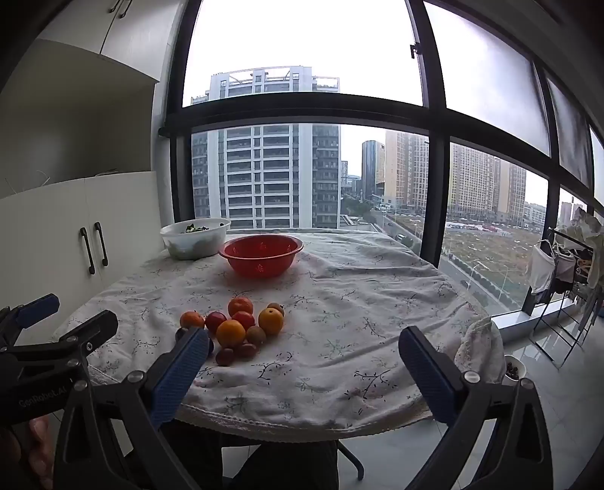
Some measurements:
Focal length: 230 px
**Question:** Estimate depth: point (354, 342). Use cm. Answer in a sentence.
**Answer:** In camera coordinates, point (354, 342) has a depth of 29.1 centimetres.

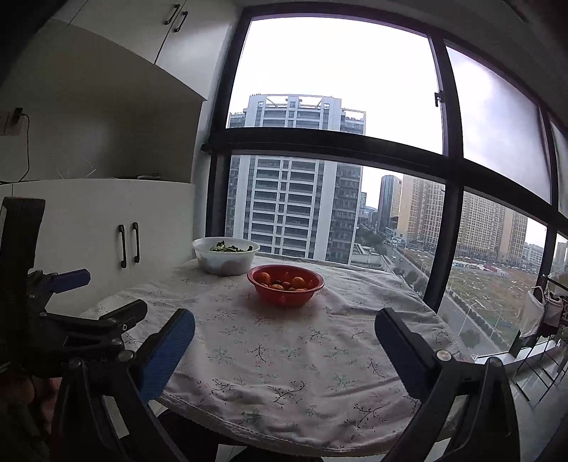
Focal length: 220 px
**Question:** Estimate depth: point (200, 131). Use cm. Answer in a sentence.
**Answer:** In camera coordinates, point (200, 131) has a depth of 82.4 centimetres.

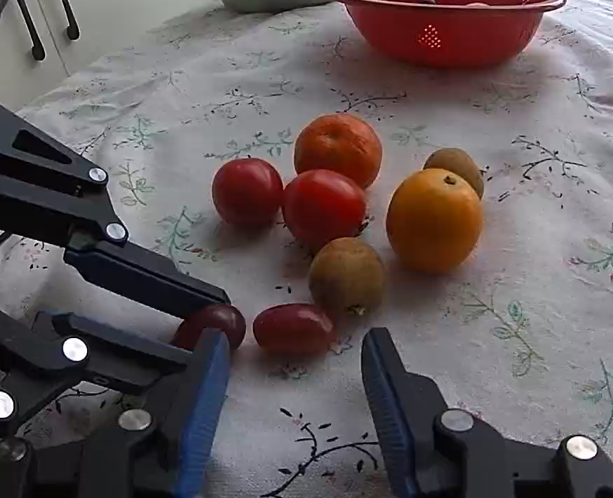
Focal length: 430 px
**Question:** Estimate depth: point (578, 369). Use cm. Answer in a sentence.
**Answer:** In camera coordinates, point (578, 369) has a depth of 11.8 centimetres.

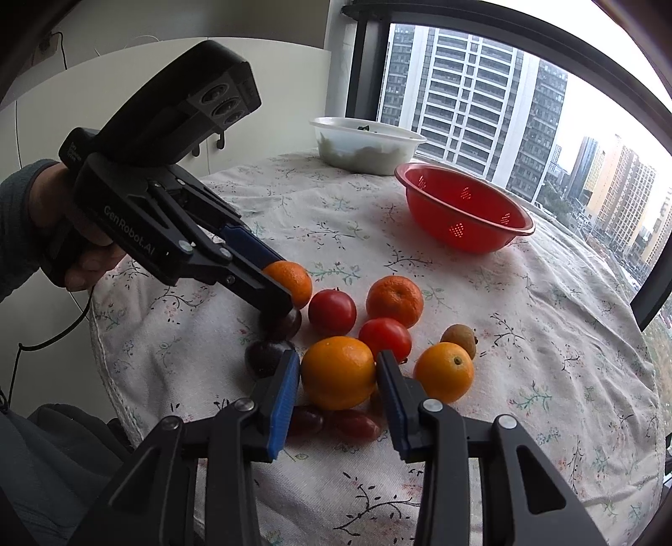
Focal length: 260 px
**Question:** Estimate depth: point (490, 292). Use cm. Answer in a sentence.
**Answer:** In camera coordinates, point (490, 292) has a depth of 22.1 centimetres.

